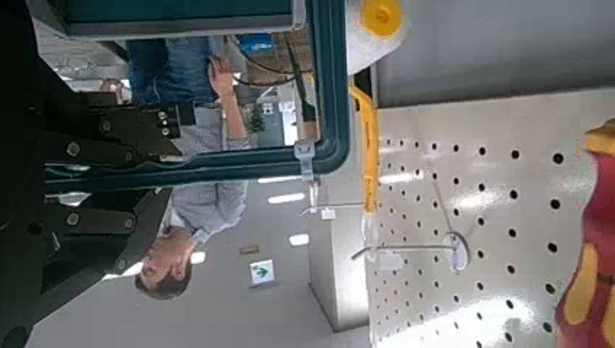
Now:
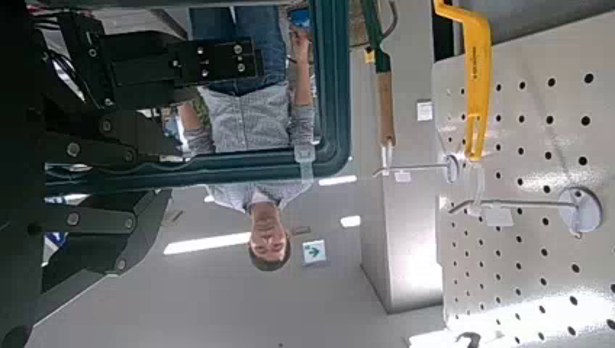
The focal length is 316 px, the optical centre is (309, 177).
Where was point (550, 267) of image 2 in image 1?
[440, 297]
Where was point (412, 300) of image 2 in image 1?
[355, 319]
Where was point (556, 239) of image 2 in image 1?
[443, 274]
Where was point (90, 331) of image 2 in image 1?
out of view
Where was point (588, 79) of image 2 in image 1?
[455, 148]
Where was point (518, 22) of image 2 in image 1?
[416, 89]
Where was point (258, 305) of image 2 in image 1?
[203, 331]
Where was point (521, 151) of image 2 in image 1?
[418, 200]
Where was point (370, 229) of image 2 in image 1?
[317, 250]
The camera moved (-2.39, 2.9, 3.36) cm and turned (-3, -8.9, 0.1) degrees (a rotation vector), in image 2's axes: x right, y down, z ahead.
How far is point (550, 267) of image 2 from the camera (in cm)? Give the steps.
Match in image 1: (440, 297)
Lens distortion: small
Without the rotation = (440, 297) rotated by (3, 8.9, -0.1) degrees = (499, 287)
Parallax in x = 499 − 550 = -51 px
Pixels from centre = 499 − 309 = 190 px
Depth = (focal length × move right − pixels from centre × move ahead) / parallax = (316 × (-2.39) − 190 × 3.36) / (-51) = (-755.24 − 638.4) / (-51) = -1393.64 / (-51) = 27.3 cm
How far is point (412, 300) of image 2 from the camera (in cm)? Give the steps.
Match in image 1: (355, 319)
Lens distortion: small
Without the rotation = (355, 319) rotated by (3, 8.9, -0.1) degrees = (405, 304)
Parallax in x = 405 − 412 = -7 px, too small to triangulate
Depth ≈ 254.6 cm
